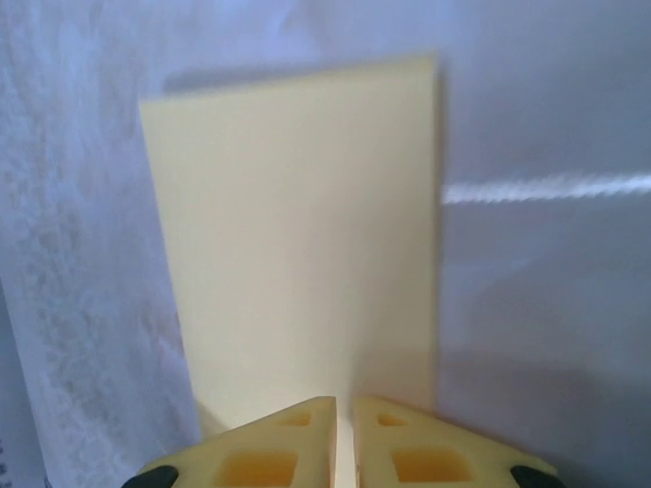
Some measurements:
* **the spot at <195, 238> compared to the spot at <344, 92>, nearer:** The spot at <344, 92>.
* **the spot at <194, 194> distance from viewpoint:** 127 millimetres.
* **distance from the spot at <195, 238> to the paper at <308, 229>:** 50 millimetres.
* **the paper at <308, 229> depth estimate:** 93 millimetres.
* **the spot at <161, 106> to the spot at <467, 72> depth separation:** 72 millimetres.
* **the spot at <391, 322> camera distance:** 83 millimetres.
* **sensor-to-spot at <600, 97> distance:** 52 millimetres.
